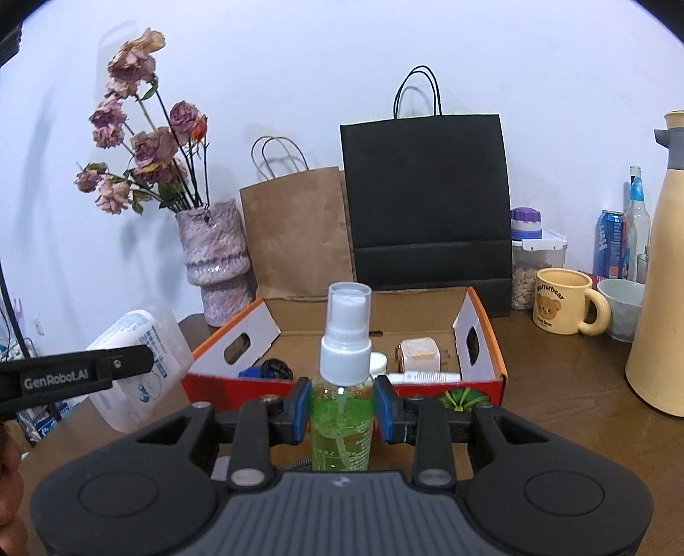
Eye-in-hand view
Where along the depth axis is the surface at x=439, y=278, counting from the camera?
483 mm

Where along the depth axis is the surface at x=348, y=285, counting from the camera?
122 mm

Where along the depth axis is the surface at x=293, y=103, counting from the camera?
518 mm

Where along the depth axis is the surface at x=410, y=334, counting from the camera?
467 mm

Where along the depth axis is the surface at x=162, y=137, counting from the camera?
392 mm

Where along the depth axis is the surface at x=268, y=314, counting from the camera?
511 mm

